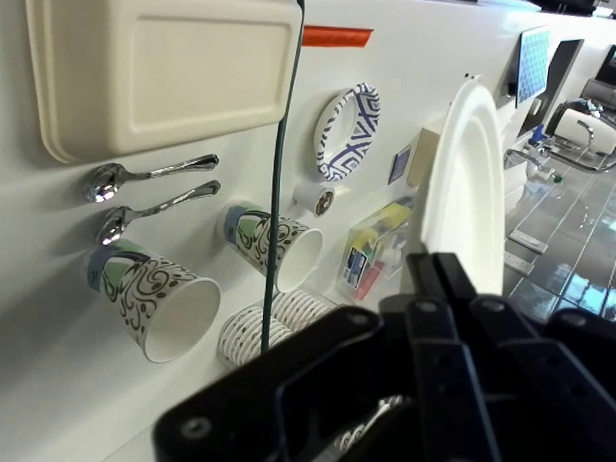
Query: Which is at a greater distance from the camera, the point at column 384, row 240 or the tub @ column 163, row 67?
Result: the point at column 384, row 240
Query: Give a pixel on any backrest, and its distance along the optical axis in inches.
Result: I'd need a view that shows the backrest, and this one doesn't.
